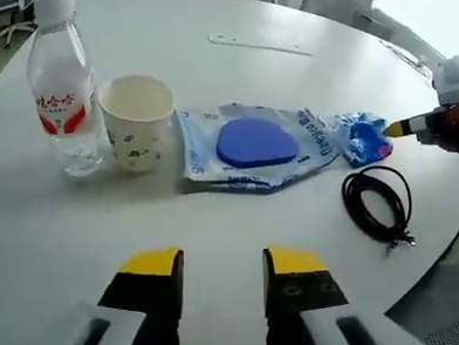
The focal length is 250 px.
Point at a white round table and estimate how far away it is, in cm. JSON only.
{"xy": [194, 27], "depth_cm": 58.0}
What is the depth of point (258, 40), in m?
0.599
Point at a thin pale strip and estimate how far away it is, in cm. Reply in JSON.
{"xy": [259, 45], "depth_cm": 57.6}
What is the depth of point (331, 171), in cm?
31.3
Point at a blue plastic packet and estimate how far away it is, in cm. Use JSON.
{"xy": [363, 139], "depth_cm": 35.5}
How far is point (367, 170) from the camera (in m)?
0.328
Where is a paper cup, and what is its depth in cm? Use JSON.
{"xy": [135, 122], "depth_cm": 18.9}
